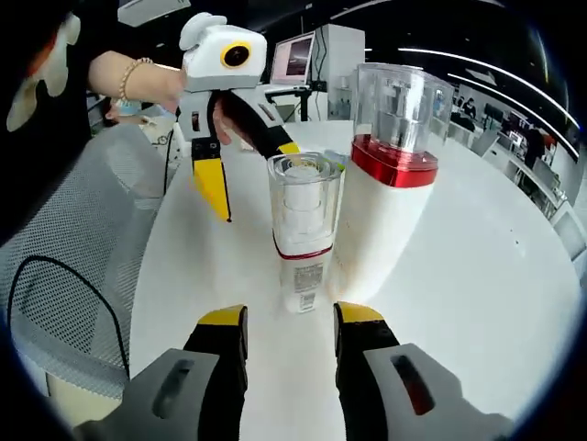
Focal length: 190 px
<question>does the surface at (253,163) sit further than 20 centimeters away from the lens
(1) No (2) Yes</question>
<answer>2</answer>
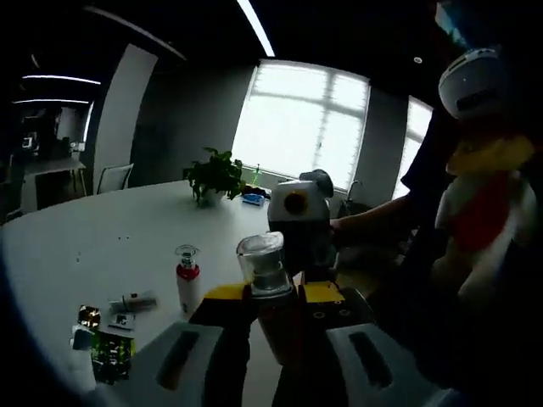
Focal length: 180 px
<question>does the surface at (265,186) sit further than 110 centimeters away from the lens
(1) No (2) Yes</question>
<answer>2</answer>
